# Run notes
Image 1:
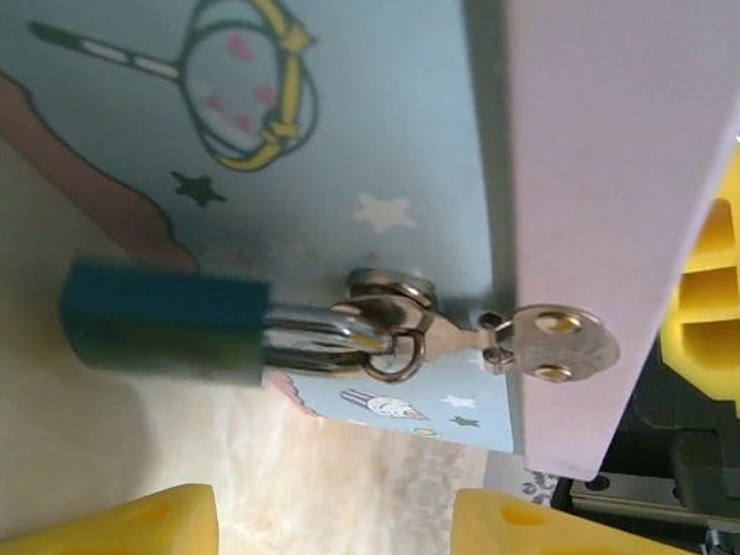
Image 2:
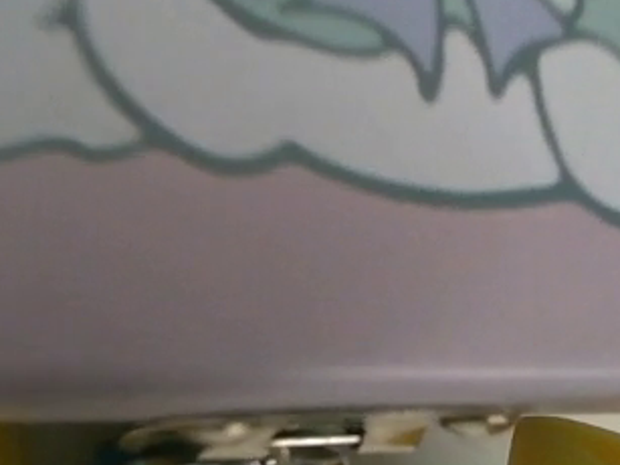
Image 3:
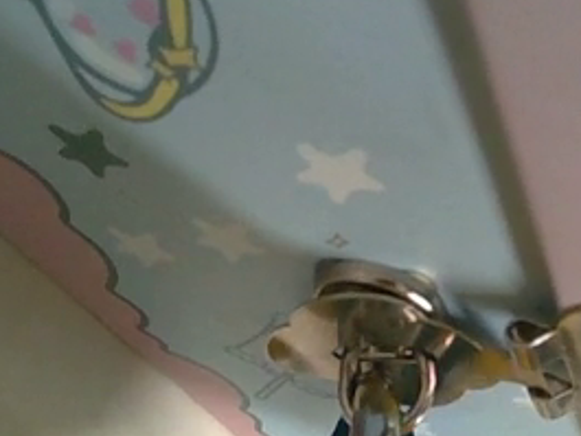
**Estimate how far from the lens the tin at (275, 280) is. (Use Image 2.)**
Around 2.1 inches

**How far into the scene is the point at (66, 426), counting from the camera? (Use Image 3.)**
Around 4.1 inches

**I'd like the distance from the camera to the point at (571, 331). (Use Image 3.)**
Around 3.0 inches

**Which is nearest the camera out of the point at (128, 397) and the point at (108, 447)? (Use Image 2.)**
The point at (128, 397)

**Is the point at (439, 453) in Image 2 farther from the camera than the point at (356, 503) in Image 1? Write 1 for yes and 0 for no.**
0

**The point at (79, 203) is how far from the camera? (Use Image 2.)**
Around 2.0 inches

